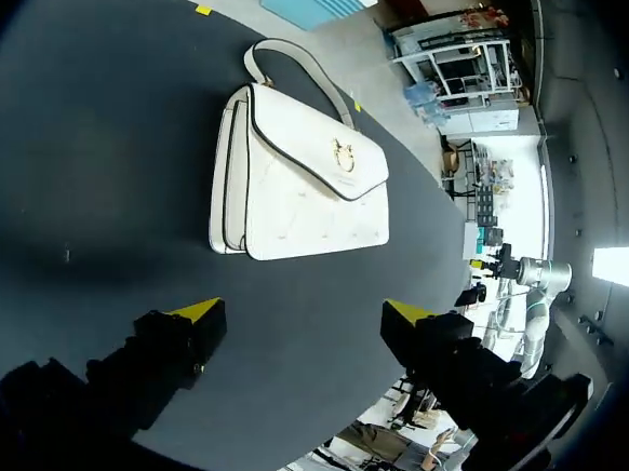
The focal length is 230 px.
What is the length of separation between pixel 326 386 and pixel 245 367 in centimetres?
17.5

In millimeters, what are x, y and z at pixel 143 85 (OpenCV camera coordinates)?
(-137, -120, 115)

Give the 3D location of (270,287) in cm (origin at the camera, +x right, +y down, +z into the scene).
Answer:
(-4.4, 5.4, 22.7)

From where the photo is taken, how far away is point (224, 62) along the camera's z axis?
165 millimetres

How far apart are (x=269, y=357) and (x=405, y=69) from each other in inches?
176.20

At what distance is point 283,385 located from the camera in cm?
24.8

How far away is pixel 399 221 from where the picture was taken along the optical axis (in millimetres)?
459

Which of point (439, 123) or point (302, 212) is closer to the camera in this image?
point (302, 212)

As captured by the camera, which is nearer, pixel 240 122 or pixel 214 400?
pixel 240 122

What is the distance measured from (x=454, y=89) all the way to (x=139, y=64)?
4.54 m

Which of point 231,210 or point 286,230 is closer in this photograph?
point 231,210

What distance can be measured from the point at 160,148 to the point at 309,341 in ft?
0.89

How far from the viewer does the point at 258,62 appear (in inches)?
7.64

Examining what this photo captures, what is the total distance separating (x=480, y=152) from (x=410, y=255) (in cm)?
546.1

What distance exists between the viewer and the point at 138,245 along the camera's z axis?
0.438ft

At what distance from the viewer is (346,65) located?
170.7 cm

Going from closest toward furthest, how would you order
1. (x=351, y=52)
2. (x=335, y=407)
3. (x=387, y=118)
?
(x=335, y=407), (x=351, y=52), (x=387, y=118)

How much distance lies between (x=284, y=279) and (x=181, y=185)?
14.1 centimetres

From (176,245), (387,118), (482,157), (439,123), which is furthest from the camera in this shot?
(482,157)

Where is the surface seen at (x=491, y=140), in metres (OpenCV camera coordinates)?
(4.045, -2.055, 3.691)

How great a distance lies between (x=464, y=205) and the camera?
4.54 m

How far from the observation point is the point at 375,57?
2193 millimetres

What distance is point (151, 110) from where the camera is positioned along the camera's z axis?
0.13m
